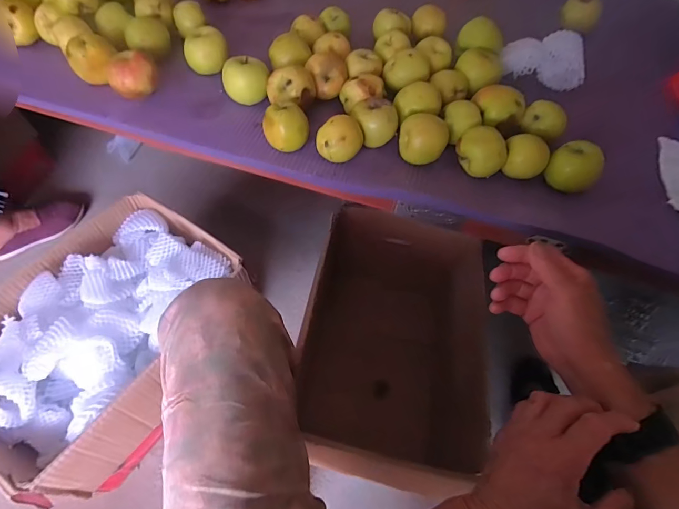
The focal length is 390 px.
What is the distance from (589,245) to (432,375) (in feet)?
1.227

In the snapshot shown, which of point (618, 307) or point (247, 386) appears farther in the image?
point (618, 307)

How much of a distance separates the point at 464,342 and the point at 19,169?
1.071 metres

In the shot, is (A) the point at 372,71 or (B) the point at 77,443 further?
(A) the point at 372,71

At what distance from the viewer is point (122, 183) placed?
1006 mm

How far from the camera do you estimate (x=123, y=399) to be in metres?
0.508

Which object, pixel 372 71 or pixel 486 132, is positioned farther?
pixel 372 71

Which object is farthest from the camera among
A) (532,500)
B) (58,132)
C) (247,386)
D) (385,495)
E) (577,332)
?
(58,132)

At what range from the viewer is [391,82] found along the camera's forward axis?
584 millimetres

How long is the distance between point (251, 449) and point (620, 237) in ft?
1.646

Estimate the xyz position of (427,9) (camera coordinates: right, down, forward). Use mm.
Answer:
(147, -414, 661)

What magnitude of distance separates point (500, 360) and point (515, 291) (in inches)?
17.17

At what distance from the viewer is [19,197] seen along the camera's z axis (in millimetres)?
908

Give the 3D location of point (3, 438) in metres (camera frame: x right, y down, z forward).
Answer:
(-0.463, 0.253, 0.514)

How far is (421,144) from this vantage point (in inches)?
19.73

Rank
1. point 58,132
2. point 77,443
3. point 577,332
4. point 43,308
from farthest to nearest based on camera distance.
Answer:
point 58,132 > point 43,308 > point 77,443 > point 577,332

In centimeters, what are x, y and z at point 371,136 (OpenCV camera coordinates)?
(4.1, -15.6, 51.7)

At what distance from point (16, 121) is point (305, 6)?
0.708 meters

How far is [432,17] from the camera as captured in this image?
65.9 cm

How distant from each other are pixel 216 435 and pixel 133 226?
0.453 m

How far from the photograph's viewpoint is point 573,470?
0.910 feet

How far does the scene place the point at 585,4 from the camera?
0.702 metres

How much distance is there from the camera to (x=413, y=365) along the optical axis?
2.455 ft
